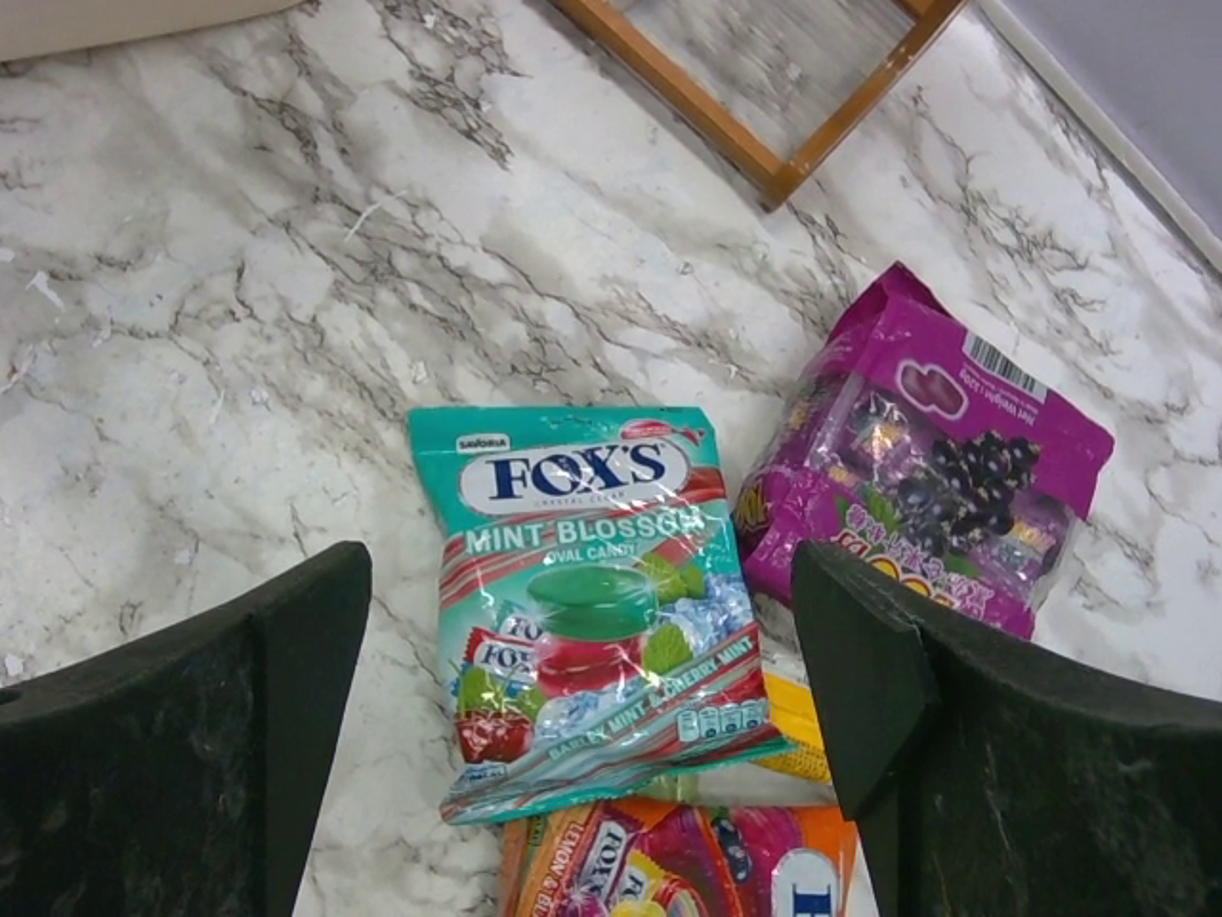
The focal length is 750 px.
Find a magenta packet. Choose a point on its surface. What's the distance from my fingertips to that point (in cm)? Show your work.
Where the fingertips would meet: at (580, 554), depth ≈ 14.9 cm
Magenta packet: at (927, 447), depth ≈ 32.2 cm
Ahead = object depth - fingertip depth = 32.2 - 14.9 = 17.3 cm
Right of the fingertips ≈ 14.1 cm
Down from the fingertips ≈ -2.4 cm
Distance = √(ahead² + right² + down²) = √(17.3² + 14.1² + (-2.4)²) = 22.4 cm
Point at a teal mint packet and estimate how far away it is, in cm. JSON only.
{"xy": [583, 593], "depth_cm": 29.6}
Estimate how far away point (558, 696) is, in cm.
27.8
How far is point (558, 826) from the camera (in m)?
0.280
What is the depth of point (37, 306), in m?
0.311
